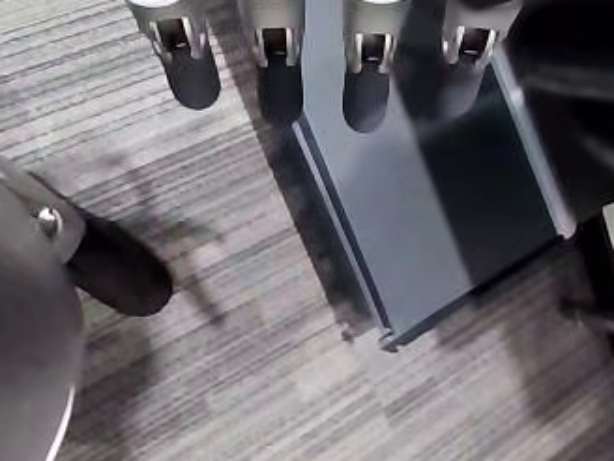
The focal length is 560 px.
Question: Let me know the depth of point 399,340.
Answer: 521 mm

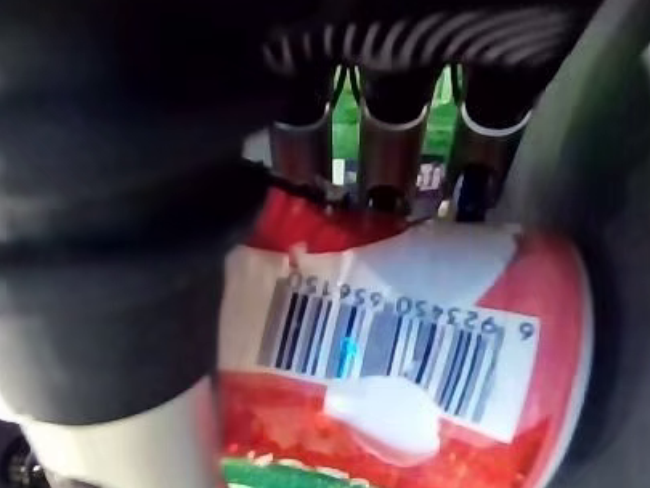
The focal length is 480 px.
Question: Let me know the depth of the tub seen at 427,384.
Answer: 85 mm

